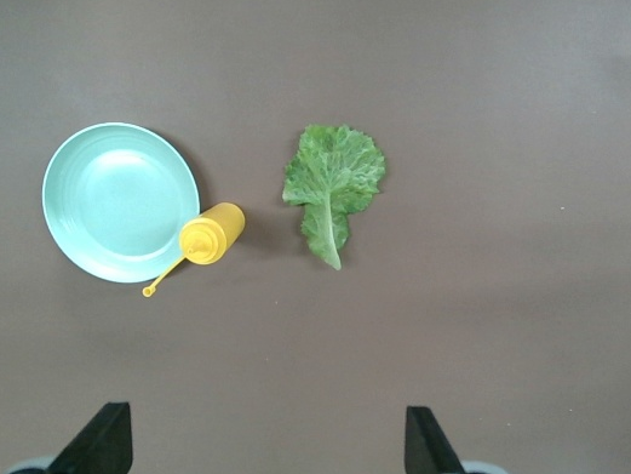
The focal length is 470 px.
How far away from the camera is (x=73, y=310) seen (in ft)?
2.07

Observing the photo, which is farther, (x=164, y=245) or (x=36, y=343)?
(x=36, y=343)

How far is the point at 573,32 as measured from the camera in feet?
1.81

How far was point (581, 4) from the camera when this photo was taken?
545 millimetres

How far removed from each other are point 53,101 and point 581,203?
26.38 inches

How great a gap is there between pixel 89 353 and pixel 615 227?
71.7 centimetres

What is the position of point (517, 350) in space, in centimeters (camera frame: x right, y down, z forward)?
(27.1, 15.3, 62.9)

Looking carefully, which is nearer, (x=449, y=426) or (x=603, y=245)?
(x=603, y=245)

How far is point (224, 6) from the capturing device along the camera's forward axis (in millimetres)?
551

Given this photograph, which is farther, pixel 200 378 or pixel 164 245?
pixel 200 378

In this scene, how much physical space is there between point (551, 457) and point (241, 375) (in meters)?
0.45

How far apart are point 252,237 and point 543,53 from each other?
41.2cm

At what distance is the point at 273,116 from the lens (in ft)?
1.89

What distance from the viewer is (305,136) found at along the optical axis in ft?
1.86

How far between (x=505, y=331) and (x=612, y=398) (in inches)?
7.09

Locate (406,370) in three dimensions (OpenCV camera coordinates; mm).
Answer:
(123, 182, 638)

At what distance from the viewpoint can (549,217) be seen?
0.59 metres

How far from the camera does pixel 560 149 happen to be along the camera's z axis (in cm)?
57.7

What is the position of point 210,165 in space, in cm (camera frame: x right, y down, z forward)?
(-13.3, -9.0, 58.8)

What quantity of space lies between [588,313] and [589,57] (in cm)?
31.8

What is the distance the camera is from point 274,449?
0.67m
